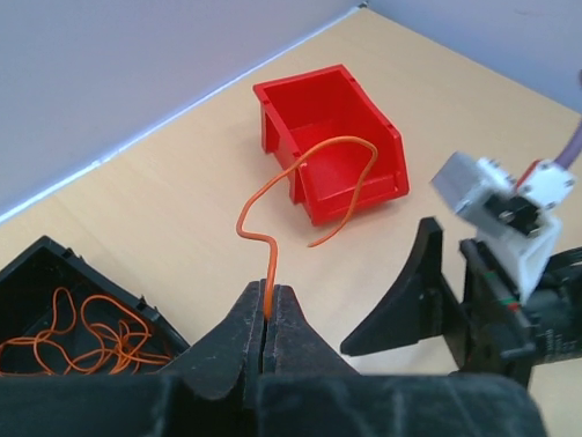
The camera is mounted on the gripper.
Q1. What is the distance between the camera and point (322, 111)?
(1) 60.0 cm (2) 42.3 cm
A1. (1)

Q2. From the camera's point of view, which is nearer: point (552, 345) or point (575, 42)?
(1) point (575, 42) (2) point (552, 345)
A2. (2)

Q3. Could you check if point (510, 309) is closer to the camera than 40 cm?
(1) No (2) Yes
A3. (2)

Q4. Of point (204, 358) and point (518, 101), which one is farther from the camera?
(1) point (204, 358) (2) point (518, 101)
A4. (2)

